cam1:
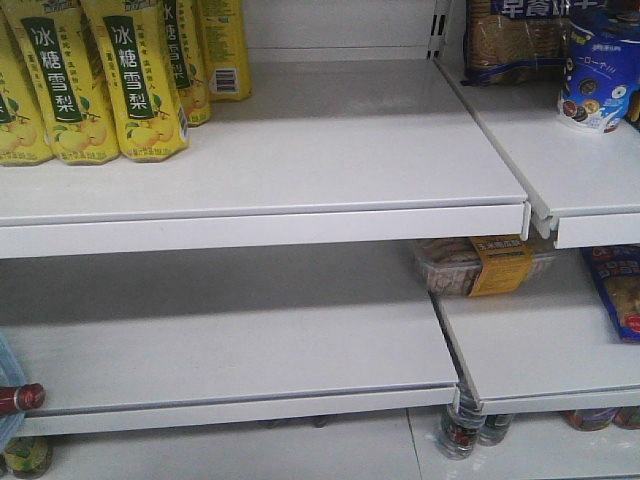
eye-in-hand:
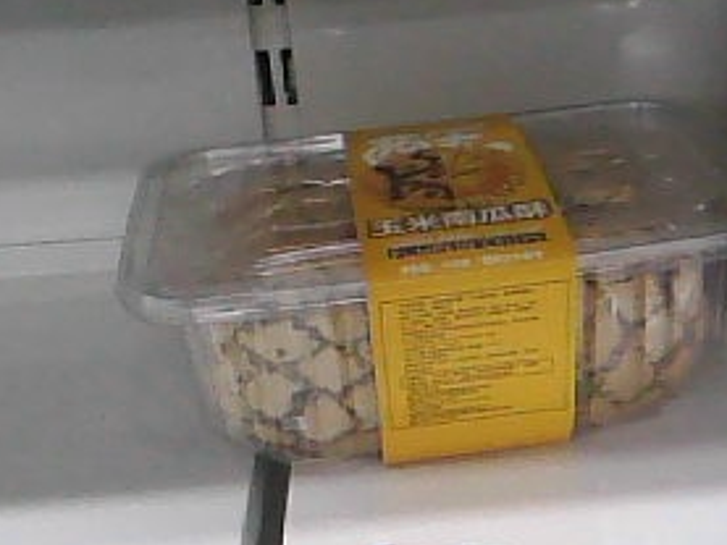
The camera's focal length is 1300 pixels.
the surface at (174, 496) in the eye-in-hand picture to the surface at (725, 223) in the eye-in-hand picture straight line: 22.2 cm
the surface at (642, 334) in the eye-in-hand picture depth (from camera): 45.5 cm
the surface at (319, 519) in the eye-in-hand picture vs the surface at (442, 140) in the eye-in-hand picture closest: the surface at (319, 519) in the eye-in-hand picture
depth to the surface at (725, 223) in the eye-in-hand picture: 45.0 cm
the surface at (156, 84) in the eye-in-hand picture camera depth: 63.5 cm
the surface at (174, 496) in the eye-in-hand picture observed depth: 47.5 cm
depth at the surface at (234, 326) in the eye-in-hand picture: 45.1 cm
